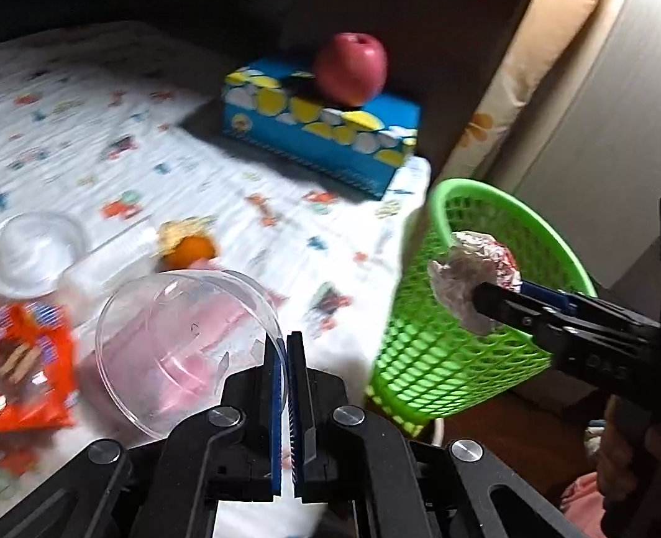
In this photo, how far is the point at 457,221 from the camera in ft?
1.65

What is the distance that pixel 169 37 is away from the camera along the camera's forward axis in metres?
0.63

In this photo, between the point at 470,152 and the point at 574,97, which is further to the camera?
the point at 470,152

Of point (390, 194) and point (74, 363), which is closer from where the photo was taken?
point (74, 363)

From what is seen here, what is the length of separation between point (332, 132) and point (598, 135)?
1.920 ft

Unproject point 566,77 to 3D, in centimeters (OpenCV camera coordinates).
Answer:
(52.5, -39.0, 63.0)

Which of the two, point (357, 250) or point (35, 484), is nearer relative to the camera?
point (35, 484)

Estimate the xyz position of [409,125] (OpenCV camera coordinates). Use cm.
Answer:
(9.6, -16.6, 42.1)

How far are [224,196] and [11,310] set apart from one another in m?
0.24

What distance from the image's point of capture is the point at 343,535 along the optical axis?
0.20m

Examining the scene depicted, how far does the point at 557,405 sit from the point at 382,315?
1185 millimetres

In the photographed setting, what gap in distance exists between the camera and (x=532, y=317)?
0.18 m

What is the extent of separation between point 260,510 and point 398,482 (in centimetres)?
17.7

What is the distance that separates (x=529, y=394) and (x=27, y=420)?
4.421 ft

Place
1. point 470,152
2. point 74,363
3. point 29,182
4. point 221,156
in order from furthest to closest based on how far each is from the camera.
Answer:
1. point 470,152
2. point 221,156
3. point 29,182
4. point 74,363

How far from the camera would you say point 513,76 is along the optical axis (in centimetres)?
66.5

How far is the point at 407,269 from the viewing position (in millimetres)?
392

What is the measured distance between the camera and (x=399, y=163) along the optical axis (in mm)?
403

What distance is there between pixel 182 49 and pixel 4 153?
0.44m

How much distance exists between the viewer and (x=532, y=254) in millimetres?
504

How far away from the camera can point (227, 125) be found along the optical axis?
43.2 centimetres

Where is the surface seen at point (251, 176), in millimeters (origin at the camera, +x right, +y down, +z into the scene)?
(-85, -101, 403)

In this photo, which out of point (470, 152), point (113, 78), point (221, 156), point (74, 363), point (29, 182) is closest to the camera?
point (74, 363)
